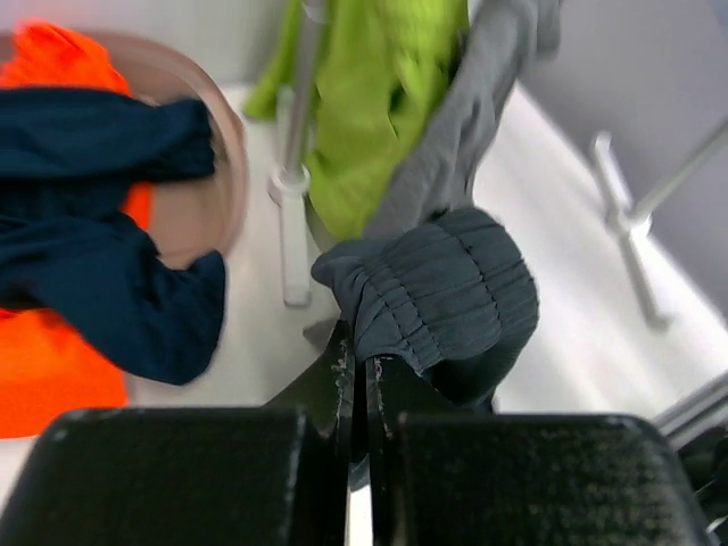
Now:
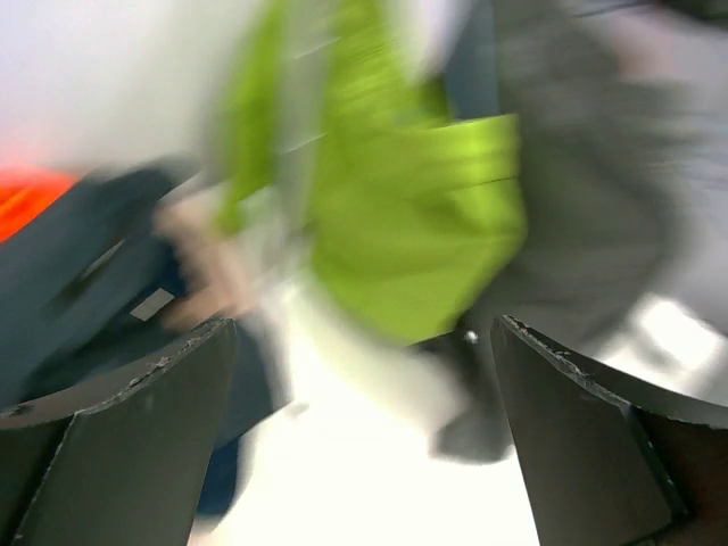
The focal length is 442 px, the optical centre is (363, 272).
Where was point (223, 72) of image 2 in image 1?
out of view
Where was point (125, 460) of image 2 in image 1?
on the gripper
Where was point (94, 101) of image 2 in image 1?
out of view
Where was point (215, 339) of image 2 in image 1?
on the gripper
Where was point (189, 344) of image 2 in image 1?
on the gripper
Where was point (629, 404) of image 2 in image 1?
on the gripper
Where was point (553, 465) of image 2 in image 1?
on the gripper
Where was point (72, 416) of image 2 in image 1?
on the gripper
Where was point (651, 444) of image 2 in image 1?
on the gripper
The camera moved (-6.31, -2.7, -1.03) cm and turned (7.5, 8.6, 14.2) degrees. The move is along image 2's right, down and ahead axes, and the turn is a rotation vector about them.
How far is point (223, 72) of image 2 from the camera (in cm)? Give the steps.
Same point in image 1: out of view, so can't triangulate
Estimated depth ≈ 61.5 cm
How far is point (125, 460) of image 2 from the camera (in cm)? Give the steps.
Same point in image 1: it moves with the camera, so can't triangulate
Estimated depth ≈ 8.2 cm
